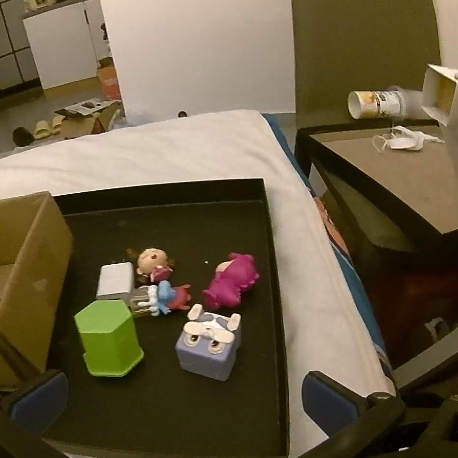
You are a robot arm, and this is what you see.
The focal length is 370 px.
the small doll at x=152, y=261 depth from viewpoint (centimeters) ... 37.8
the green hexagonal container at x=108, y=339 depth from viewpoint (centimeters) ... 28.5
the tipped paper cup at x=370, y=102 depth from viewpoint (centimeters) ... 60.6
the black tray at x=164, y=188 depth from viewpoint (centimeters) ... 47.5
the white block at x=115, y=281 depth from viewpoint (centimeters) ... 37.4
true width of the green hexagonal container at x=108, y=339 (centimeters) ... 4.7
